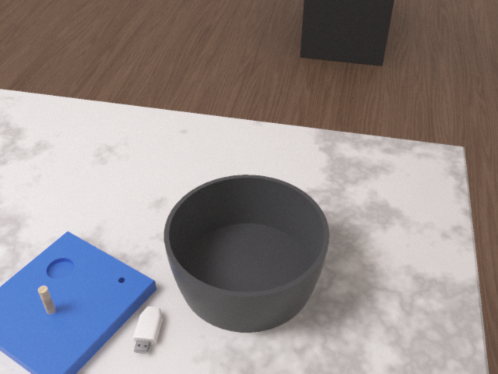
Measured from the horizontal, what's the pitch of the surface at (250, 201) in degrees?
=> 82°
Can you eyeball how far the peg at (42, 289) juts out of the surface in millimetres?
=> 20 millimeters
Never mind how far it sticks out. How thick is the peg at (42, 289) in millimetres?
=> 5 millimeters
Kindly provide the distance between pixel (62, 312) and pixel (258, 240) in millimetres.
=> 125 millimeters
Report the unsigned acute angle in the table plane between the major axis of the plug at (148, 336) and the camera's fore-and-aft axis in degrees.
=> 7°
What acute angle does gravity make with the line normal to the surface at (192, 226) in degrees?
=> 81°
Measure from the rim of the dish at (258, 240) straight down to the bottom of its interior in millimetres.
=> 36 millimeters
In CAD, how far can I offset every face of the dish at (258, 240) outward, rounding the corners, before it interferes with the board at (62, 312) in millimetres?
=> 12 millimeters
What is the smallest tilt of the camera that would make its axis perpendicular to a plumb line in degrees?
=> 43°
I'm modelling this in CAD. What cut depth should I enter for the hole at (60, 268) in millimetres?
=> 3 millimeters
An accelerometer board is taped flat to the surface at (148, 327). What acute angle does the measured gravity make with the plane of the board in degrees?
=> 90°
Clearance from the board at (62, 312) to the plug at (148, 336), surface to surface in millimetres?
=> 6 millimeters
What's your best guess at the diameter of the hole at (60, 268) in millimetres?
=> 16 millimeters
